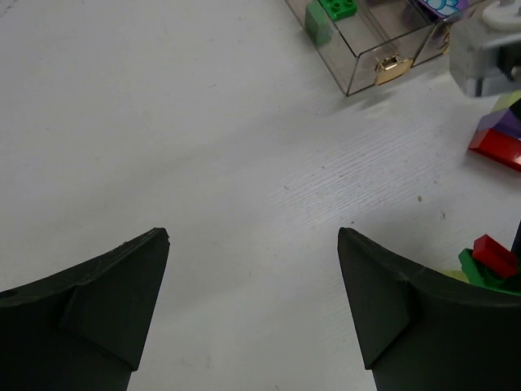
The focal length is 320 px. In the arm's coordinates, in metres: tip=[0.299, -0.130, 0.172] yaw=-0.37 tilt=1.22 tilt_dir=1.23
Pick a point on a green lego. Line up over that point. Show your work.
Green lego: at (340, 11)
Going straight down, the gripper lands at: (270, 272)
Error right in the image ~ 0.087 m
Error up in the image ~ 0.295 m
Image right, in the arm's axes = (cos(yaw), sin(yaw)) = (cos(-0.37), sin(-0.37)) = (0.932, -0.362)
Image up, in the arm's axes = (-sin(yaw), cos(yaw)) = (0.362, 0.932)
Move = error right * image right + error up * image up = 0.087 * (0.932, -0.362) + 0.295 * (0.362, 0.932) = (0.188, 0.243) m
Goal = tip + move = (0.299, -0.130) + (0.188, 0.243) = (0.487, 0.113) m
Length of the move = sqrt(0.188**2 + 0.243**2) = 0.307 m
Lined up already (within 0.02 m)? 0.307 >= 0.02, so no
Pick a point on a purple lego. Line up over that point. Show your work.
Purple lego: at (501, 121)
Going straight down, the gripper lands at: (270, 272)
Error right in the image ~ 0.209 m
Error up in the image ~ 0.122 m
Image right, in the arm's axes = (cos(yaw), sin(yaw)) = (cos(-0.37), sin(-0.37)) = (0.932, -0.362)
Image up, in the arm's axes = (-sin(yaw), cos(yaw)) = (0.362, 0.932)
Move = error right * image right + error up * image up = 0.209 * (0.932, -0.362) + 0.122 * (0.362, 0.932) = (0.239, 0.038) m
Goal = tip + move = (0.299, -0.130) + (0.239, 0.038) = (0.538, -0.092) m
Length of the move = sqrt(0.239**2 + 0.038**2) = 0.242 m
Lined up already (within 0.02 m)? 0.242 >= 0.02, so no
